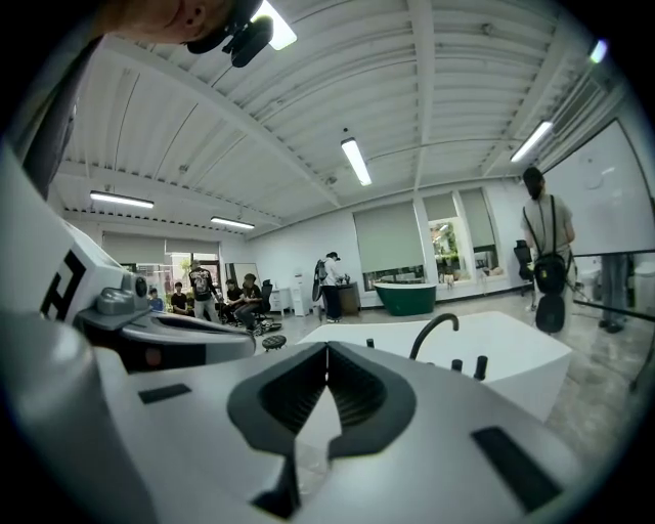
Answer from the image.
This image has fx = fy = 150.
Distance of the surface at <472, 245> from the lens in m?
2.79
The surface at <407, 313> or the surface at <295, 214>, which one's closer?
surface at <407, 313>
camera to the surface at <374, 227> distance pls
I need it in m.
3.78
the surface at <296, 133> further from lens than the surface at <370, 155>
No.
I'd like the distance from the camera to the surface at <326, 156>. I need it in m.
2.18
How far off is the surface at <370, 155> from the surface at <374, 227> in m?
1.84
